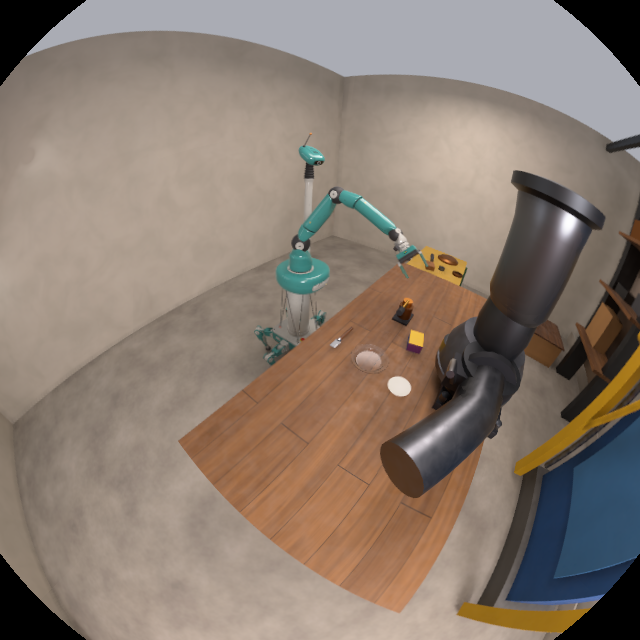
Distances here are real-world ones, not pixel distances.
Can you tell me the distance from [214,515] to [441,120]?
4.855 meters

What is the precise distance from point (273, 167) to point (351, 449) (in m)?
3.264

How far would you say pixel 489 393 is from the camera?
1.775 ft

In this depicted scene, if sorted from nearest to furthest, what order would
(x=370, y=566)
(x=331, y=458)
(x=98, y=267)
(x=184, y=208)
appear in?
(x=370, y=566)
(x=331, y=458)
(x=98, y=267)
(x=184, y=208)

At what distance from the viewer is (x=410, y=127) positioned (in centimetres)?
259.5

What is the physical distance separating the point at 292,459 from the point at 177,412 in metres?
1.348

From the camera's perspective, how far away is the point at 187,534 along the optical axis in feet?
2.782

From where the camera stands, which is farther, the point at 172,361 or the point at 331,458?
the point at 172,361

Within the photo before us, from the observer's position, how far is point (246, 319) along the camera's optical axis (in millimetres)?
2418

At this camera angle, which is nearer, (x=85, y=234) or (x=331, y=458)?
(x=331, y=458)

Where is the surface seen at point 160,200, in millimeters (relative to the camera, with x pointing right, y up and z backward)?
(-1589, 1190, -1798)

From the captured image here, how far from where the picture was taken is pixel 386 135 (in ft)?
9.471

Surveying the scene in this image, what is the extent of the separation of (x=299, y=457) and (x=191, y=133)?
2812 millimetres

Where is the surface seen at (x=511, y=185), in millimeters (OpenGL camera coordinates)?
(2640, 1854, -2161)

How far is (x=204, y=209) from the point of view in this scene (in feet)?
7.438

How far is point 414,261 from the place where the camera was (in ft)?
7.644

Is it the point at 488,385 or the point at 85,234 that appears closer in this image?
the point at 488,385

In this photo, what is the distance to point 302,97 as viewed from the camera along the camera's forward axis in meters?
2.334

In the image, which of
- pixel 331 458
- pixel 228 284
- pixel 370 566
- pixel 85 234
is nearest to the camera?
pixel 370 566

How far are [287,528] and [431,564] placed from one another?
17.56 inches

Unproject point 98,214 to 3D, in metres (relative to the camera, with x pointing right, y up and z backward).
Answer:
(-1.985, 0.945, -1.326)

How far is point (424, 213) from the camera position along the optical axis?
325.3 centimetres

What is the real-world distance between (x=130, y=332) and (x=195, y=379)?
1.182 m
